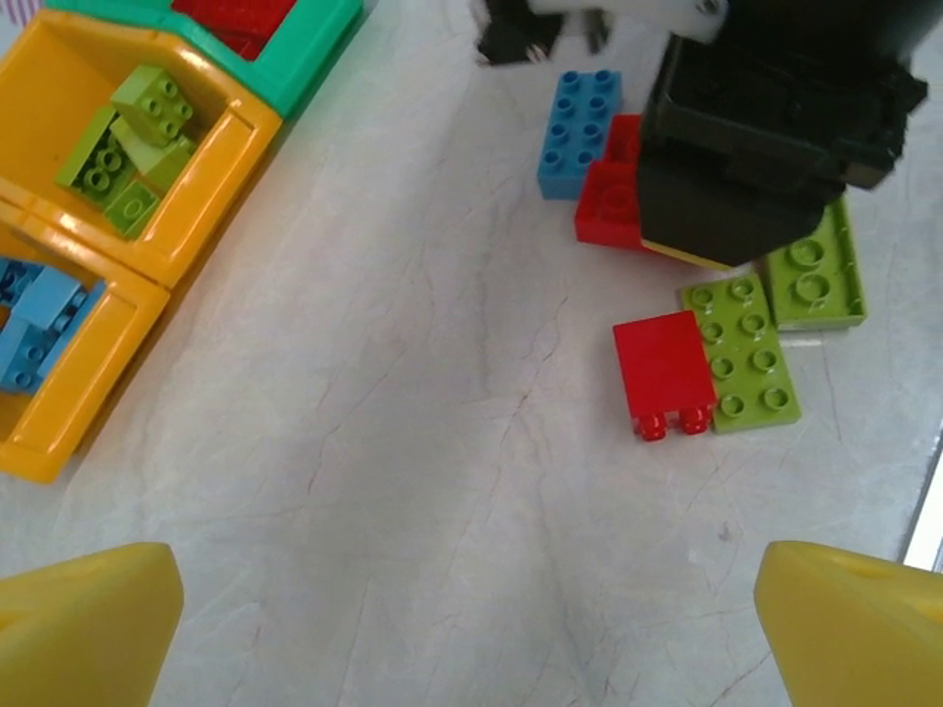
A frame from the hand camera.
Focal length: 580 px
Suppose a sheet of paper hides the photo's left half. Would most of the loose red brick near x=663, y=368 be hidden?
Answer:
no
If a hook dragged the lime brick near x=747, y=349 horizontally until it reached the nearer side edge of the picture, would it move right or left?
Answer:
right
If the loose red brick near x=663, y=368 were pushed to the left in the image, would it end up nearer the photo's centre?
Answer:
yes
